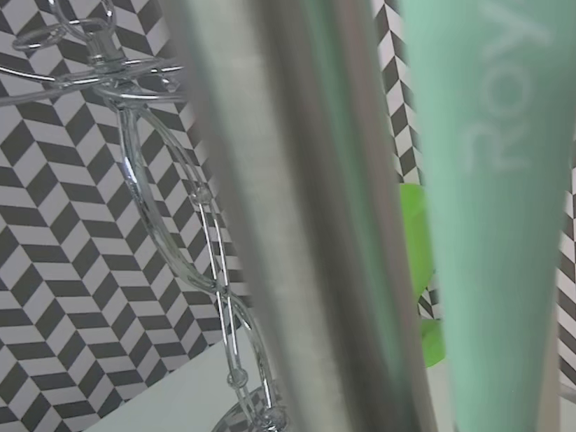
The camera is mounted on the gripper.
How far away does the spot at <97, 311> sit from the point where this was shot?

24.7 inches

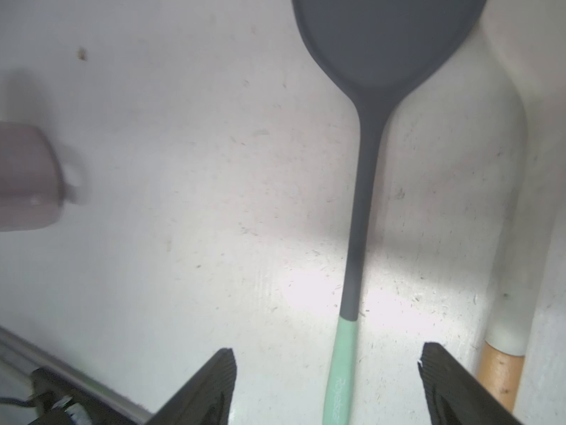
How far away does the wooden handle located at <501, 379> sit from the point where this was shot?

4.3 inches

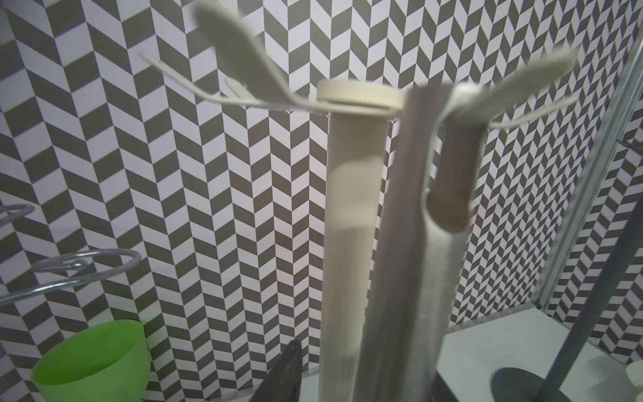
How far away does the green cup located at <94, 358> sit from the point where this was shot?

10.8 inches

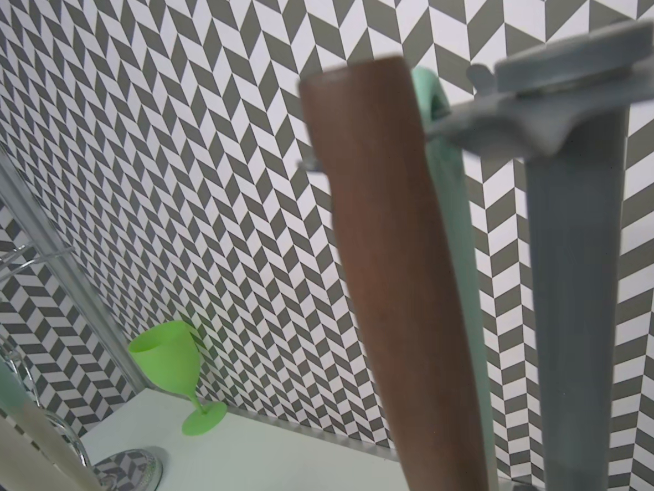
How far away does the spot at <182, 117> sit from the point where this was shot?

16.7 inches

